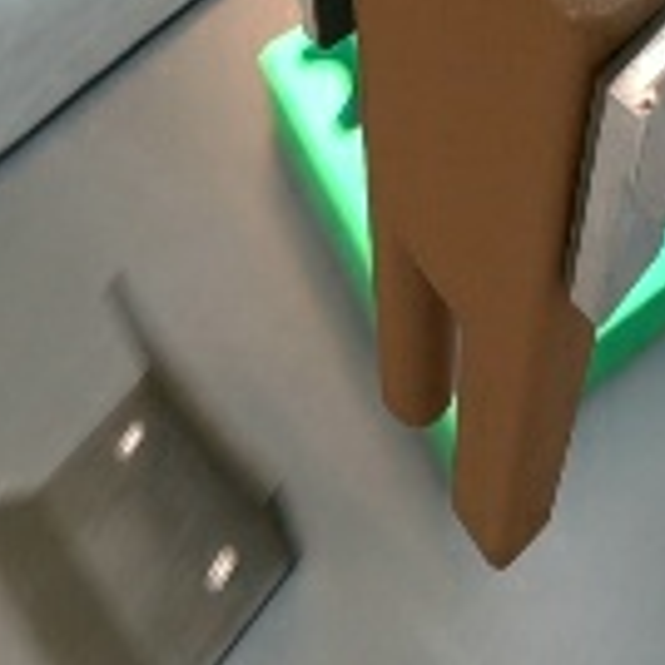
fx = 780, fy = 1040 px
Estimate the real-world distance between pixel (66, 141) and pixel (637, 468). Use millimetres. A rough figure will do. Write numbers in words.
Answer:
Three hundred ninety-one millimetres
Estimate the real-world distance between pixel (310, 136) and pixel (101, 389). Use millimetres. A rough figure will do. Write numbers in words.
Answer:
One hundred fifty-nine millimetres
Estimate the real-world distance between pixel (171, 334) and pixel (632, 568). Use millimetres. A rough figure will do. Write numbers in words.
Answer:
Two hundred seventy-four millimetres
